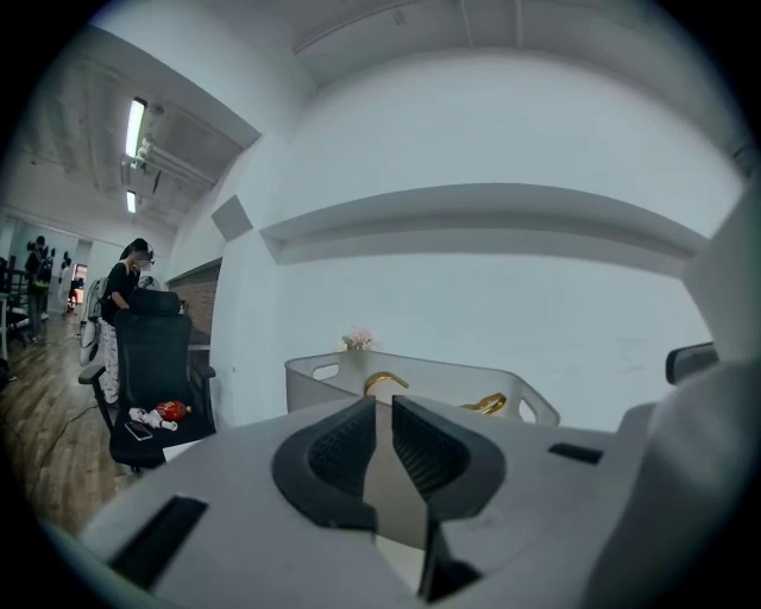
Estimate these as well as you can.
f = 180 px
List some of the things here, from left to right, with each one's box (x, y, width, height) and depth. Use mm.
- white plastic basket: [285, 351, 275, 75], 405 mm
- pink flower: [342, 328, 33, 23], 560 mm
- gold hook: [364, 371, 45, 35], 439 mm
- gold hook: [463, 393, 44, 22], 277 mm

